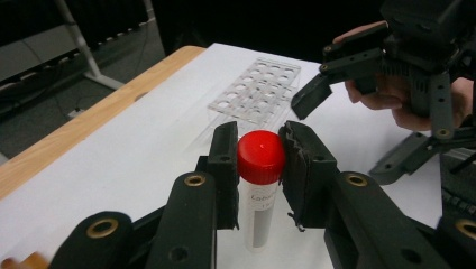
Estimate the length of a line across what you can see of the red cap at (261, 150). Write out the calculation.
True size ≈ 2.2 cm
Endpoints: (261, 130), (261, 184)
Size in pixels = 184 − 130 = 54 px
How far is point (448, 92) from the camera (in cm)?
15.9
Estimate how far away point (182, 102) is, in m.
0.460
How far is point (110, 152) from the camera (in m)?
0.374
